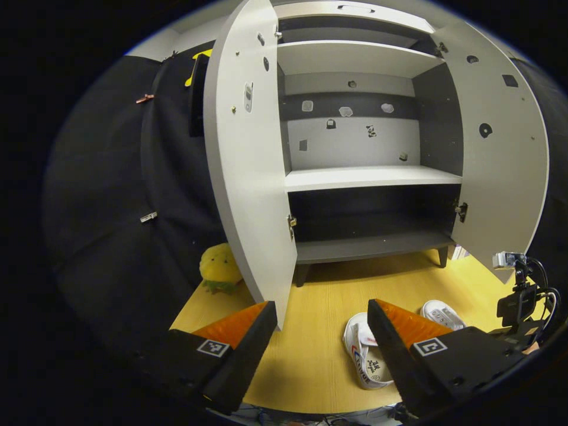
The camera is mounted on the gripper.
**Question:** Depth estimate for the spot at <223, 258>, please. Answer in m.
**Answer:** 0.563 m

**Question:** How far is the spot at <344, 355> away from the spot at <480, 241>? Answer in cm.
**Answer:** 43.1 cm

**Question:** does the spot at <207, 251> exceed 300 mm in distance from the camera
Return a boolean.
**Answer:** true

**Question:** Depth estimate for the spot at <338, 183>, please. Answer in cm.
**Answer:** 39.5 cm

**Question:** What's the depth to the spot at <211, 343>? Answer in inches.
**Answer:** 2.9 in

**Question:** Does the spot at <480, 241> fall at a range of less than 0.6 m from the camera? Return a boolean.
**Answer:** true

